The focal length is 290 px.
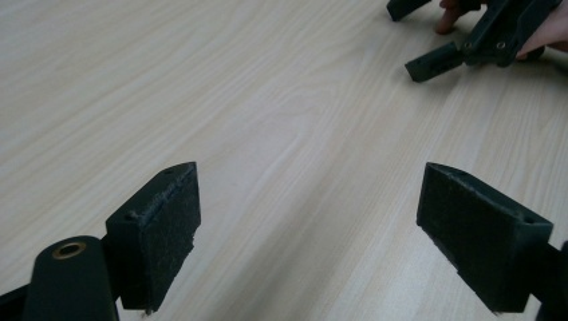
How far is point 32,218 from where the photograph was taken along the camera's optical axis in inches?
6.83

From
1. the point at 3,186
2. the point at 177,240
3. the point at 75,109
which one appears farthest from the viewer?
the point at 75,109

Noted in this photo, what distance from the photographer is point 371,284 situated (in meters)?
0.173

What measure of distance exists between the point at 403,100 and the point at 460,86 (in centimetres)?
6.5

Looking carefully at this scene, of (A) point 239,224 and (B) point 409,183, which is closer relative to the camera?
(A) point 239,224

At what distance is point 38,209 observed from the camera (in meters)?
0.177

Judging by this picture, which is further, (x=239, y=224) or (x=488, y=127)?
(x=488, y=127)

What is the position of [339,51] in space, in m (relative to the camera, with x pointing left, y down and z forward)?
(-0.054, -0.106, 0.281)

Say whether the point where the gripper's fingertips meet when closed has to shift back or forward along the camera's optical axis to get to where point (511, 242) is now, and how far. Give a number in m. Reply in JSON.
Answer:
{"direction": "back", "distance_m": 0.050}

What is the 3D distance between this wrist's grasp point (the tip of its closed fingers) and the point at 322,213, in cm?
8.5

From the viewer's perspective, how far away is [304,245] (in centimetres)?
18.0

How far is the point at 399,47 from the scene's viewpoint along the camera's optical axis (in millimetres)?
292

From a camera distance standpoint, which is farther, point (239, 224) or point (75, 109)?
point (75, 109)

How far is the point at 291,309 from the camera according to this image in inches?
6.37

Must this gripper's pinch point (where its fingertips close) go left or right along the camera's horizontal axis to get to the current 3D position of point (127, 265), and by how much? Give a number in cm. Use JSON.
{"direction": "left", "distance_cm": 4.4}

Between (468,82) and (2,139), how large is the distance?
38.1 centimetres

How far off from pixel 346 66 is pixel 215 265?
0.674 ft

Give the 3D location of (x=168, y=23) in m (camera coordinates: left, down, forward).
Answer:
(0.111, -0.132, 0.277)

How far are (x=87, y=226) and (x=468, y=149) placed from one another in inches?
10.89

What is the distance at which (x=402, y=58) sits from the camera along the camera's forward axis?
283 mm

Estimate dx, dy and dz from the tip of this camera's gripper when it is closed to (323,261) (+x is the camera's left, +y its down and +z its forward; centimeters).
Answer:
(-1.4, 5.4, 6.3)

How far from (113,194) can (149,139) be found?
4.5 cm

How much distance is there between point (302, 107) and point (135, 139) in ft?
0.420

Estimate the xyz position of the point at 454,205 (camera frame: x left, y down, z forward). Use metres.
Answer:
(-0.046, 0.012, 0.079)

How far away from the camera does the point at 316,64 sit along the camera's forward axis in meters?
0.268

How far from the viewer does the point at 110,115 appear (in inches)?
8.52

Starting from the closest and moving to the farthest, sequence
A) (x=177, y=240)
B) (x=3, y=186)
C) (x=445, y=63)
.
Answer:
(x=177, y=240) < (x=3, y=186) < (x=445, y=63)
